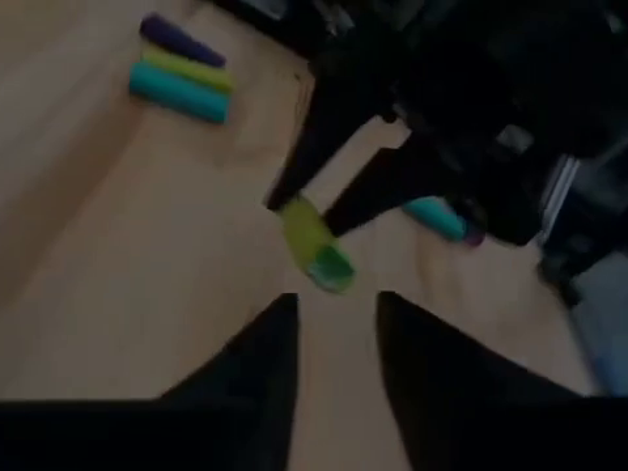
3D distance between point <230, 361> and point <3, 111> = 267 mm
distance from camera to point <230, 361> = 69 mm
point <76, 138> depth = 265 mm
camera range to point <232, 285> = 258 mm
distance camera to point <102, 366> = 191 mm
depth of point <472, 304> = 382 mm
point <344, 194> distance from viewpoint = 218 mm
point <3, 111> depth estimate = 248 mm
